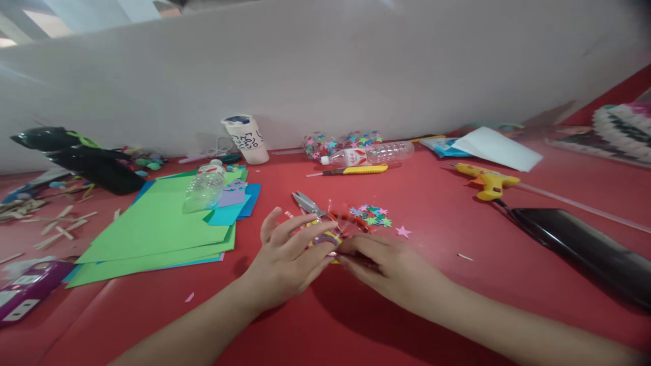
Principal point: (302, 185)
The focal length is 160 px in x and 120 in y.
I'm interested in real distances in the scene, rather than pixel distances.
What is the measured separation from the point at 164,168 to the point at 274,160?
1.317ft

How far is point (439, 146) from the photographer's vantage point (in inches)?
18.59

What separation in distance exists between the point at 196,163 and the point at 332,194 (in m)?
0.512

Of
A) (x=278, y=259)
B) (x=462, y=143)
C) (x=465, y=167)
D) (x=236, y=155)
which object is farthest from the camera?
(x=236, y=155)

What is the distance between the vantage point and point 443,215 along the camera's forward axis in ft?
0.969

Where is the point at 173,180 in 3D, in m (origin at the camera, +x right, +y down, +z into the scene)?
(-0.400, -0.022, 0.500)

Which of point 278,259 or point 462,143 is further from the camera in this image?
point 462,143

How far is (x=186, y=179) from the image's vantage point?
50.0 cm

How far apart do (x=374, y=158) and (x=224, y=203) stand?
1.395 ft

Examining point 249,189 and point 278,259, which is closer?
point 278,259

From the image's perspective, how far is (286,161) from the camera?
52.7 centimetres

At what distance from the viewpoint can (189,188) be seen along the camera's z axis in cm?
36.9

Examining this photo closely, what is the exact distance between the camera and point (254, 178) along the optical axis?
0.462 metres

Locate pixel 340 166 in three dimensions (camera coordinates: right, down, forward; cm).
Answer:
(11.0, -7.1, 46.5)

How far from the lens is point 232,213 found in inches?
14.03

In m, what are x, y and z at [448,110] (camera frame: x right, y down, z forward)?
(1.443, -0.986, 1.590)

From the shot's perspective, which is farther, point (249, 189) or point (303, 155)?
point (303, 155)

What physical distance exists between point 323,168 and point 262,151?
206 mm

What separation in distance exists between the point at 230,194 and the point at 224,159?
9.00 inches

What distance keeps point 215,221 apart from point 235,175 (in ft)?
0.669

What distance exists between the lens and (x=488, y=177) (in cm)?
33.5

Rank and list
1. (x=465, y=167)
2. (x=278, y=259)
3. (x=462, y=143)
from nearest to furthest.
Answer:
(x=278, y=259)
(x=465, y=167)
(x=462, y=143)

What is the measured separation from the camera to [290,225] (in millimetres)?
175
